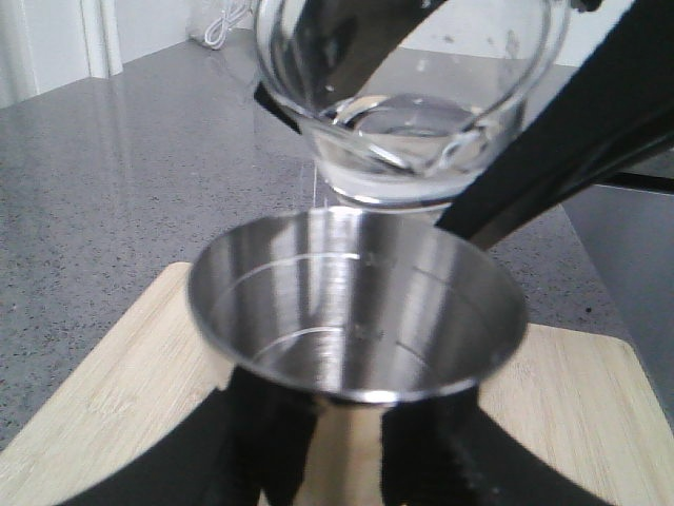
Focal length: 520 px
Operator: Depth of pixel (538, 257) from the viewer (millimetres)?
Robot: 410
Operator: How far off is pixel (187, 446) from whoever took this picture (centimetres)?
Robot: 7.4
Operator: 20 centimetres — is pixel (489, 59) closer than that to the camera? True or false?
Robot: true
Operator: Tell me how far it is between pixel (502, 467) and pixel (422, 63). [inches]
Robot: 3.6
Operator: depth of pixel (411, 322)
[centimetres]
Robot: 9.5
